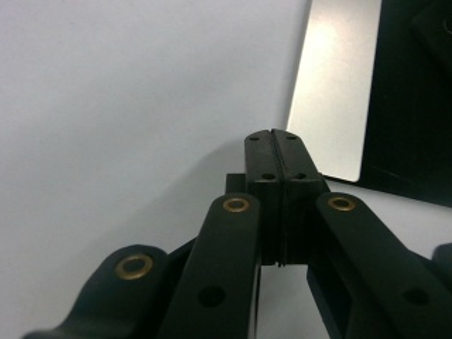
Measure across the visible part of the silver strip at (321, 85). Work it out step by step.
True span ≈ 3.1 cm
Edges: (295, 82), (369, 91)
Span in the image = √((369 − 295)² + (91 − 82)²) = 75 px
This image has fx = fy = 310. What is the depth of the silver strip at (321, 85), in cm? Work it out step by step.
Distance = focal length × true span / span in the image = 310 × 3.1 / 75 = 12.8 cm
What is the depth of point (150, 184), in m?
0.106
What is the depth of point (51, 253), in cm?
9.7
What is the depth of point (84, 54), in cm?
11.5
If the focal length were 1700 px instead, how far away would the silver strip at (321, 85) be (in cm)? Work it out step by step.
Distance = focal length × true span / span in the image = 1700 × 3.1 / 75 = 70.3 cm
